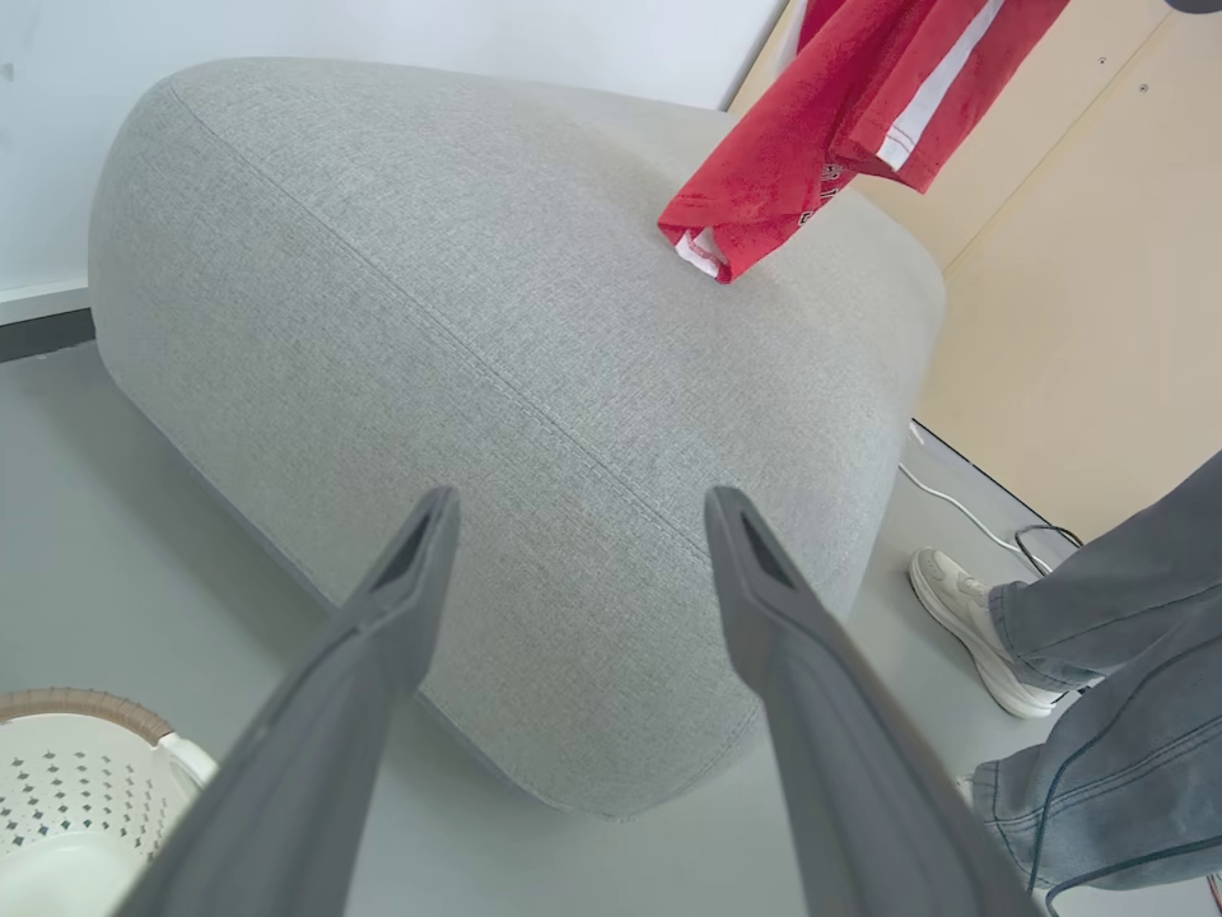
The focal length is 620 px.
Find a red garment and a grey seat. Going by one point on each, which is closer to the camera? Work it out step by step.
Red garment: pixel (782, 167), depth ≈ 37.6 cm
Grey seat: pixel (476, 381), depth ≈ 31.8 cm
Compare the depths: 31.8 < 37.6
Closer: grey seat
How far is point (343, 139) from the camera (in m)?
0.361
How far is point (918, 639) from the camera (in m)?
0.912
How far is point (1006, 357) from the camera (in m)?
1.324
